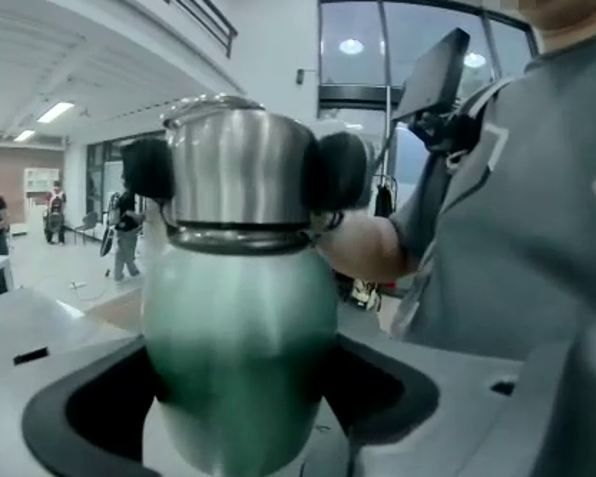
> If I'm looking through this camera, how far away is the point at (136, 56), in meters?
1.158 meters
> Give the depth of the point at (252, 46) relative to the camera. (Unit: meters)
2.538 meters
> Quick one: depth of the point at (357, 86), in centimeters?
268.1 centimeters
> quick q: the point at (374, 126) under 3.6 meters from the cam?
Yes
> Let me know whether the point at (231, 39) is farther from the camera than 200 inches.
No
